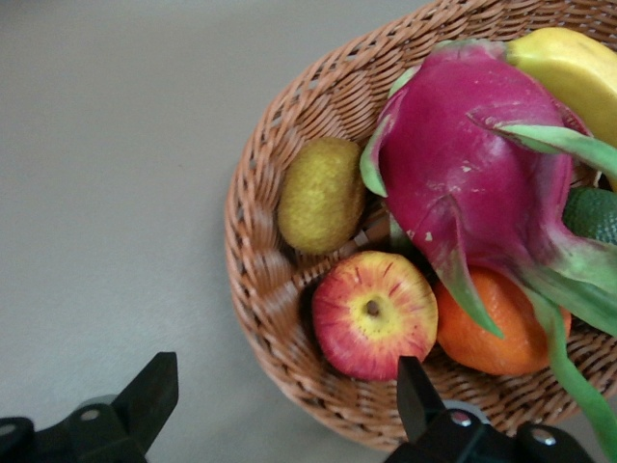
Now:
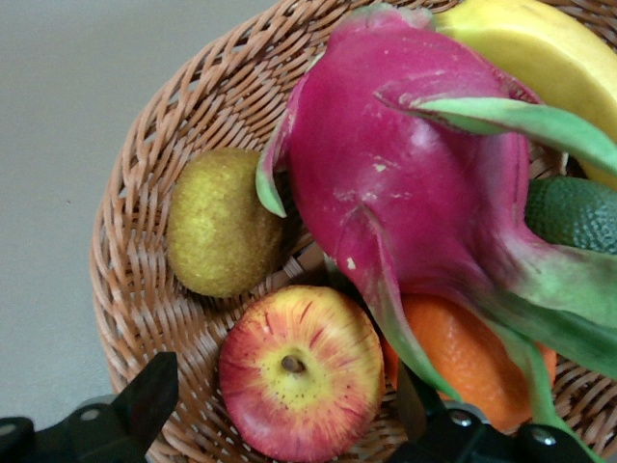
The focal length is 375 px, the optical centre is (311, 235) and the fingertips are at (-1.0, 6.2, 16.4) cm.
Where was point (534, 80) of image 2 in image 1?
[579, 105]
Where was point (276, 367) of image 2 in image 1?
[360, 308]
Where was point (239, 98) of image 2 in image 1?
[341, 98]
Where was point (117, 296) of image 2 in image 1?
[246, 243]
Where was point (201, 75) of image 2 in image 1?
[319, 76]
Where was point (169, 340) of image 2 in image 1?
[272, 282]
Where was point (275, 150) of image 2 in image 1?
[379, 146]
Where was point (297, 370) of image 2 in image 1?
[373, 313]
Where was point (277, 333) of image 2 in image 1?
[364, 283]
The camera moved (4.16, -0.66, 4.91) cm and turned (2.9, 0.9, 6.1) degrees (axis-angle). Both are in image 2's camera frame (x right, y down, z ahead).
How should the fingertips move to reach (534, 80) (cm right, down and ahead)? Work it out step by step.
Same point in image 1: (579, 105)
Lens distortion: small
With the camera's turn undone = (579, 105) rotated by (-2.9, -0.9, -6.1) degrees = (552, 101)
Disparity in y = 101 - 80 = 21 px
Pixels from centre = 101 - 235 = -134 px
Depth = (focal length × move down - pixels from centre × move ahead) / disparity = (375 × (-0.66) - (-134) × 4.91) / 21 = (-247.5 - (-657.94)) / 21 = 410.44 / 21 = 19.5 cm
Right of the camera ≈ 11.7 cm
Down from the camera ≈ -8.2 cm
Offset = (right, down, depth) - fingertips = (11.7, -8.2, 19.5) - (-1.0, 6.2, 16.4) = (12.7, -14.4, 3.1) cm
Between the fingers? no
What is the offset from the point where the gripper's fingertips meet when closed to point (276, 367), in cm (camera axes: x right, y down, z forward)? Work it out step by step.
Same point in image 1: (360, 308)
Lens distortion: small
With the camera's turn undone = (360, 308) rotated by (-2.9, -0.9, -6.1) degrees = (363, 322)
Disparity in x = 363 - 276 = 87 px
Pixels from centre = 363 - 311 = 52 px
Depth = (focal length × move right - pixels from centre × move ahead) / disparity = (375 × 4.16 - 52 × 4.91) / 87 = (1560 - 255.32) / 87 = 1304.68 / 87 = 15.0 cm
Right of the camera = (x - centre x) × depth / focal length = (276 - 311) × 15.0 / 375 = -1.4 cm
Down from the camera = (y - centre y) × depth / focal length = (367 - 235) × 15.0 / 375 = 5.3 cm
Offset = (right, down, depth) - fingertips = (-1.4, 5.3, 15.0) - (-1.0, 6.2, 16.4) = (-0.4, -0.9, -1.4) cm
Between the fingers? maybe
